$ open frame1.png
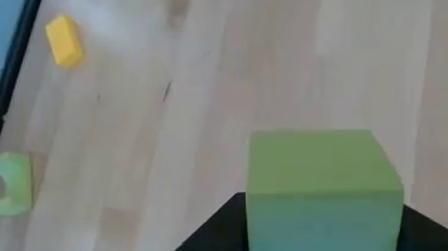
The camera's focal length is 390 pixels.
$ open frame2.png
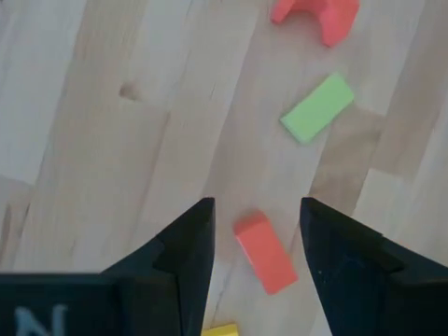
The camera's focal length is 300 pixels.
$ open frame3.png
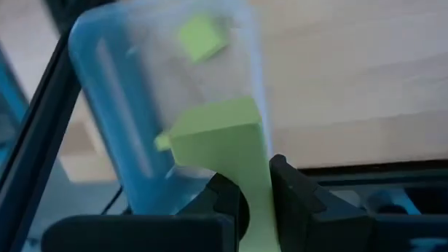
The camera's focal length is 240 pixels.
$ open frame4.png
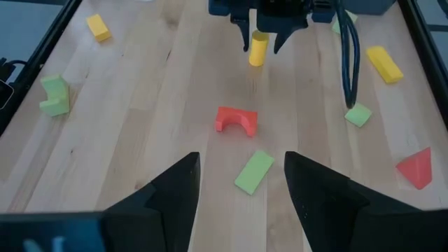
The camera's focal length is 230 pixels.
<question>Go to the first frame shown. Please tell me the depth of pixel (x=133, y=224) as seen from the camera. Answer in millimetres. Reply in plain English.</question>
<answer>The camera is 381 mm from pixel (x=133, y=224).</answer>
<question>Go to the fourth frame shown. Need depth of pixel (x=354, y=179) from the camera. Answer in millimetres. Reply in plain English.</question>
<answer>331 mm or so.</answer>
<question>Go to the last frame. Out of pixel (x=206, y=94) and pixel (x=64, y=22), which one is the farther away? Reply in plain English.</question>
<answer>Pixel (x=64, y=22) is deeper.</answer>
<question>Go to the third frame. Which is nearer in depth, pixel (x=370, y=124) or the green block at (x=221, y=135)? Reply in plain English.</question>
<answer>Pretty sure it's the green block at (x=221, y=135).</answer>
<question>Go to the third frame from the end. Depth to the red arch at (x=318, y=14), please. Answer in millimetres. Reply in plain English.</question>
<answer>Around 255 mm.</answer>
